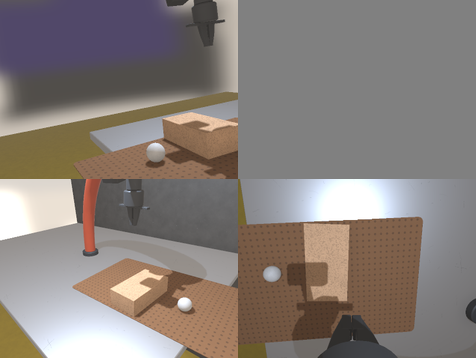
Question: which is nearer, the ball at (x=271, y=273) or point (x=398, y=286)
A) point (x=398, y=286)
B) the ball at (x=271, y=273)
Answer: B)

Question: The box at (x=326, y=261) vs point (x=250, y=330): is the first one nearer the camera?
A) Yes
B) No
Answer: A)

Question: Point (x=393, y=283) and point (x=350, y=214): which one is nearer to the camera?
A) point (x=393, y=283)
B) point (x=350, y=214)
Answer: B)

Question: I need the actual distance from the ball at (x=271, y=273) to point (x=278, y=240), not the on-screen one.
A) 0.038 meters
B) 0.025 meters
C) 0.058 meters
D) 0.090 meters
Answer: D)

Question: Checking: how far is point (x=319, y=184) from my camera right now?
A) 0.321 meters
B) 0.469 meters
C) 0.683 meters
Answer: A)

Question: Give me the range from the camera to point (x=278, y=240).
A) 0.183 meters
B) 0.337 meters
Answer: B)

Question: Distance, the box at (x=326, y=261) to point (x=393, y=283)?
A) 0.216 meters
B) 0.107 meters
Answer: A)

